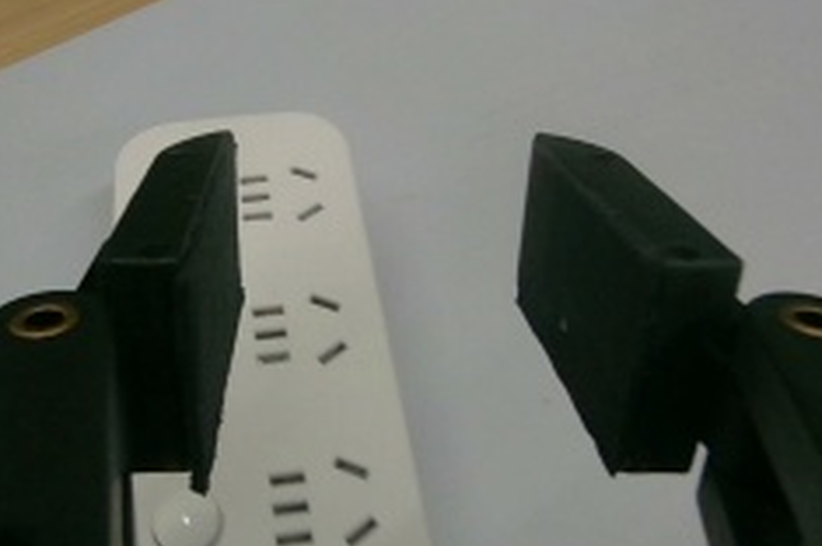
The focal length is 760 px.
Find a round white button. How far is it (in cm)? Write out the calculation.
Location: (187, 530)
Edge pixels: (152, 525), (222, 525)
Size in the image = 222 - 152 = 70 px
Actual size ≈ 1.5 cm
Depth = focal length × actual size / size in the image = 760 × 1.5 / 70 = 16.3 cm
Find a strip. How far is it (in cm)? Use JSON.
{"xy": [288, 390], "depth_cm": 18.3}
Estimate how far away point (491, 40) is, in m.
0.299
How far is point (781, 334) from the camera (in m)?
0.073
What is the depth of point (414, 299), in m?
0.232
